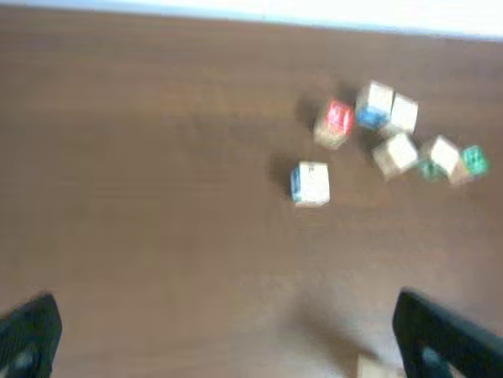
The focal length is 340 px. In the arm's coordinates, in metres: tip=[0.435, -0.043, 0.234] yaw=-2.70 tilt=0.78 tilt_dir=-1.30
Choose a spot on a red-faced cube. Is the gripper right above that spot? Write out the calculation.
Red-faced cube: at (334, 124)
Going straight down, the gripper lands at: (184, 302)
Error right in the image ≈ 0.155 m
Error up in the image ≈ 0.187 m
Image right, in the arm's axes = (cos(yaw), sin(yaw)) = (cos(-2.70), sin(-2.70)) = (-0.904, -0.427)
Image up, in the arm's axes = (-sin(yaw), cos(yaw)) = (0.427, -0.904)
Move = error right * image right + error up * image up = 0.155 * (-0.904, -0.427) + 0.187 * (0.427, -0.904) = (-0.060, -0.235) m
Target = tip + move = (0.435, -0.043) + (-0.060, -0.235) = (0.375, -0.278) m
Distance to move = sqrt((-0.060)^2 + (-0.235)^2) = 0.243 m
Lined up (within 0.02 m)? 0.243 >= 0.02, so no
